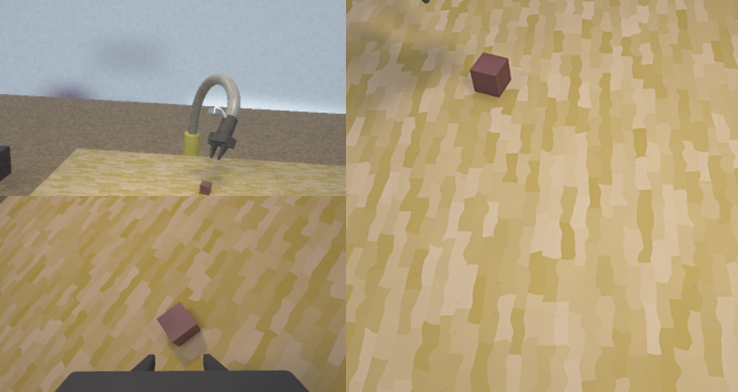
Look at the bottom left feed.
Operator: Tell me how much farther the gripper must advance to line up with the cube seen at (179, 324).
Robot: Around 3.5 in
